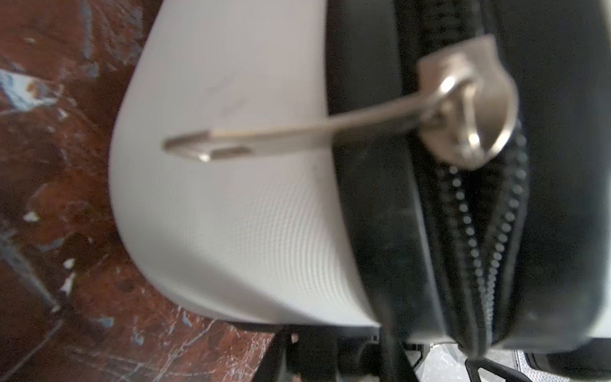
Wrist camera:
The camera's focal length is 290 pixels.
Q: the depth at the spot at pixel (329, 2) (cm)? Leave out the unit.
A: 6.1
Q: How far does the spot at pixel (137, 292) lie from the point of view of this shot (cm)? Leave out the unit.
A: 11.1
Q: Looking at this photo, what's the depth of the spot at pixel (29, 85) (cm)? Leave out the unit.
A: 9.0
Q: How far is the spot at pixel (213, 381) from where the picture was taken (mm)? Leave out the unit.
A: 136
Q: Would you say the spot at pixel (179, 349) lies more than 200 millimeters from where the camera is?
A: No.
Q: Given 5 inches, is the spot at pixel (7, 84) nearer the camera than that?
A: Yes.
